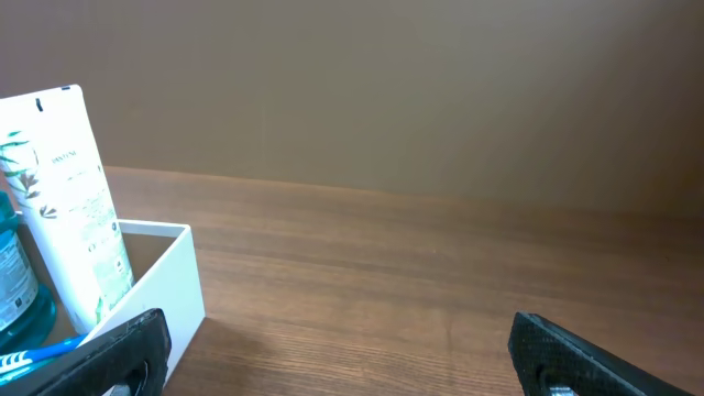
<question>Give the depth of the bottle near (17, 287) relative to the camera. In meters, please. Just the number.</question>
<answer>0.275</answer>
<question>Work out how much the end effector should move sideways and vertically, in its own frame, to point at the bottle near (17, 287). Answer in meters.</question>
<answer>0.259 to the left, then 0.107 down</answer>
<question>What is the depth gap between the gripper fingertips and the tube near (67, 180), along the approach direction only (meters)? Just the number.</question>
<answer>0.144</answer>
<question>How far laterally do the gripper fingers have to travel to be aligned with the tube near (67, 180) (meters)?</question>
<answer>0.187 to the left</answer>
